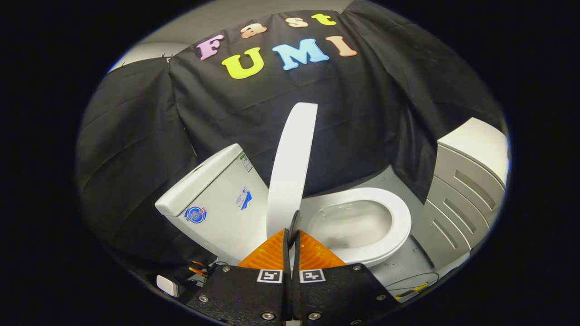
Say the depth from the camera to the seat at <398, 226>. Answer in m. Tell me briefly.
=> The seat at <398, 226> is at a depth of 0.290 m.
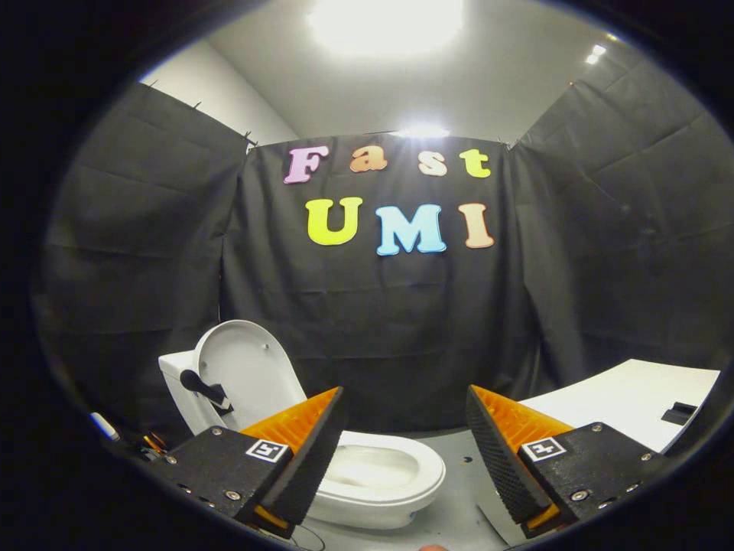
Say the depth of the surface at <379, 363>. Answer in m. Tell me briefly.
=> The surface at <379, 363> is at a depth of 1.195 m.
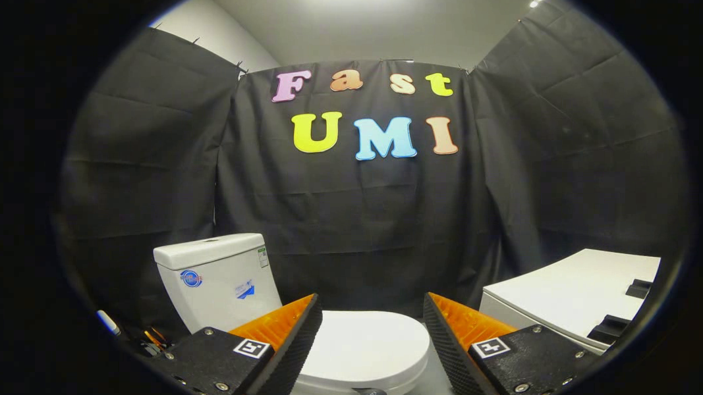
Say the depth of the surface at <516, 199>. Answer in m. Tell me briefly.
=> The surface at <516, 199> is at a depth of 0.788 m.
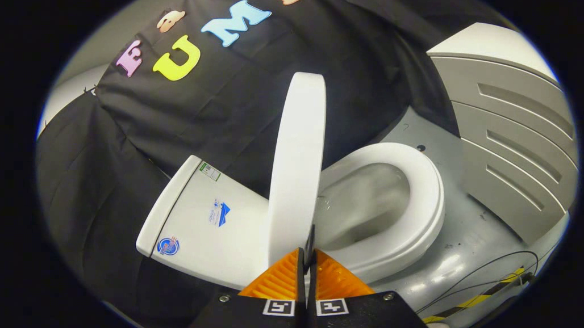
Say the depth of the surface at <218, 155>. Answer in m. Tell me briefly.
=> The surface at <218, 155> is at a depth of 1.115 m.
